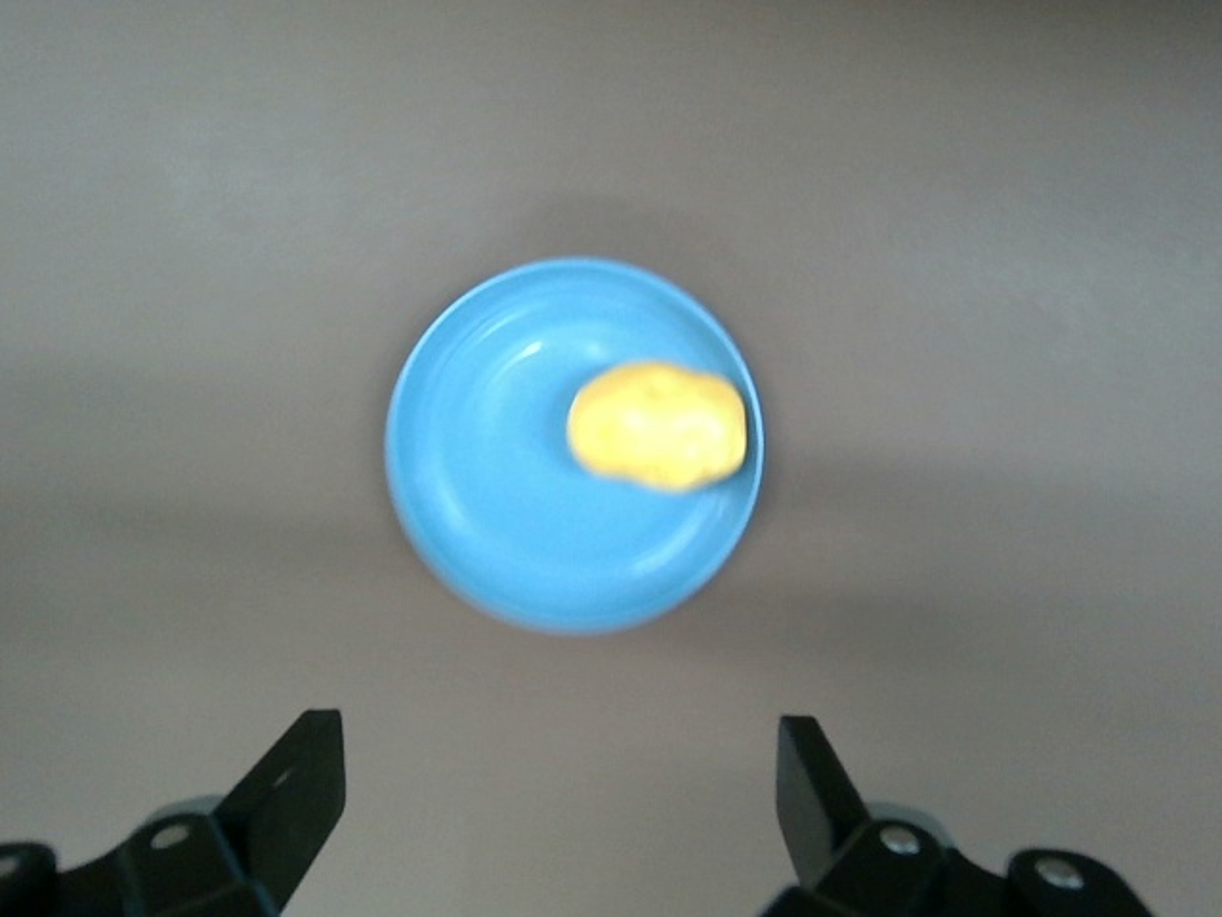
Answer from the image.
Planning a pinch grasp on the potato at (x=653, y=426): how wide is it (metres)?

Approx. 0.062 metres

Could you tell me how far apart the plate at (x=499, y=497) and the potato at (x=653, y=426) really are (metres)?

Approx. 0.103 metres

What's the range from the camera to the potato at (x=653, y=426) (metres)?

Approx. 0.359 metres

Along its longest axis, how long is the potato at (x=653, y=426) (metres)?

Approx. 0.089 metres

